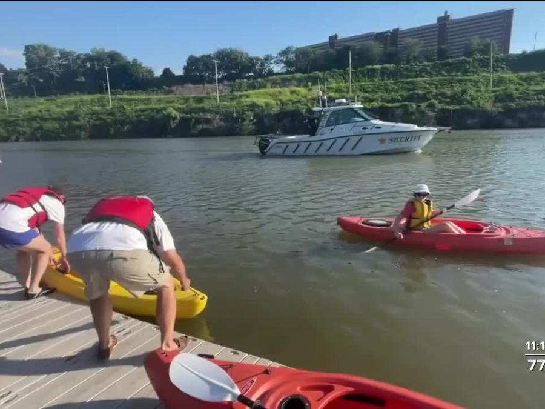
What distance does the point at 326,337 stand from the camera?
4730 mm

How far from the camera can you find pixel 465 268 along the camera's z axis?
6424 millimetres

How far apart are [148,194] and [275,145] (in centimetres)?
1141

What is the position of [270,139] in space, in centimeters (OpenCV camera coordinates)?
(-7, -367, 2455)

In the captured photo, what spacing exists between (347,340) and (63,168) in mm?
21959

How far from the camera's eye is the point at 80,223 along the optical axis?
10.3 m

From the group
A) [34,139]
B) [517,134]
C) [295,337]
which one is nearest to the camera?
[295,337]

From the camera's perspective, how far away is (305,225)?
364 inches

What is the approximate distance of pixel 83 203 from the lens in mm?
13021

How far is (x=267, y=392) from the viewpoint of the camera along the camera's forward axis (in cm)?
284

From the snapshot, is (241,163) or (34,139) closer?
(241,163)

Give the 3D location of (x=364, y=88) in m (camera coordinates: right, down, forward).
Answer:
(12.31, -15.48, 57.52)

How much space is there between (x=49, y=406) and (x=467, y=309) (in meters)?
4.39

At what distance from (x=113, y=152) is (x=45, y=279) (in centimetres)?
2815

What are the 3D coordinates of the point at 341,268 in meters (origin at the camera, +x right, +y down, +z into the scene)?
(1.08, 1.00, 6.68)

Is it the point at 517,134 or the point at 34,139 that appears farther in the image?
the point at 34,139

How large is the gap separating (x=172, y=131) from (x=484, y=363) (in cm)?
4949

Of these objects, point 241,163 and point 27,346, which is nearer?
point 27,346

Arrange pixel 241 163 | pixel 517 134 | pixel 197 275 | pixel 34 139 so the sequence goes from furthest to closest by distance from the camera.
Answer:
pixel 34 139, pixel 517 134, pixel 241 163, pixel 197 275

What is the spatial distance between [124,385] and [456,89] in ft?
174

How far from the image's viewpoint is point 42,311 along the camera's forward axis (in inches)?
188

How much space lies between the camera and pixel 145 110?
2225 inches

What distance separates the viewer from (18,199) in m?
4.40
